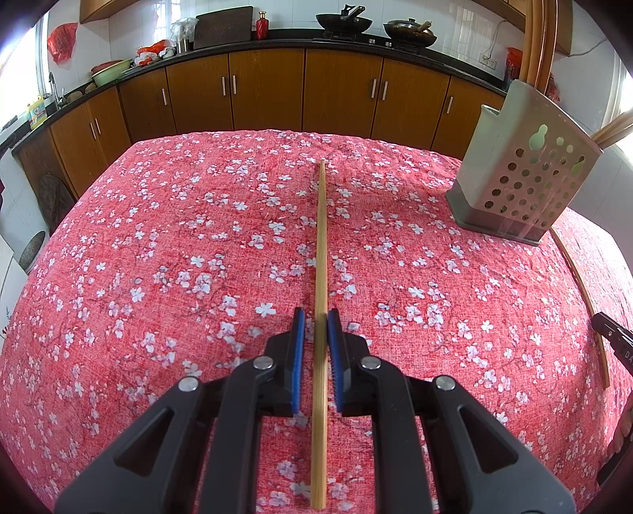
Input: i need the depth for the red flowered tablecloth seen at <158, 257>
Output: 14.6 centimeters.
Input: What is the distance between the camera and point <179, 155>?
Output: 23.9 centimeters.
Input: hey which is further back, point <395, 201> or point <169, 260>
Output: Point <395, 201>.
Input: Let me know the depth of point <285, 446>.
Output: 8.6 centimeters.
